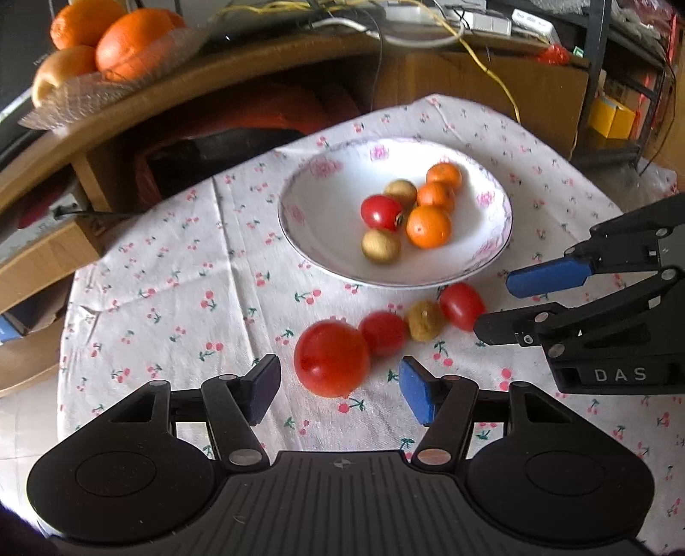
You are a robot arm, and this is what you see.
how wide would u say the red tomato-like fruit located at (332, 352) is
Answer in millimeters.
around 41 millimeters
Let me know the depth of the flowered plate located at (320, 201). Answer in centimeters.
around 26.8 centimeters
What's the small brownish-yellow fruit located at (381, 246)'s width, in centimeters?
around 2.7 centimeters
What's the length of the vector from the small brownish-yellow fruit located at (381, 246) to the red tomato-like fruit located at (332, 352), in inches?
around 3.4 inches
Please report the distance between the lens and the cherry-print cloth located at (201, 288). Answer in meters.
around 0.240 meters
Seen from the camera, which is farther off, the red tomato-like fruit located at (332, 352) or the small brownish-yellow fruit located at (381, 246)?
the small brownish-yellow fruit
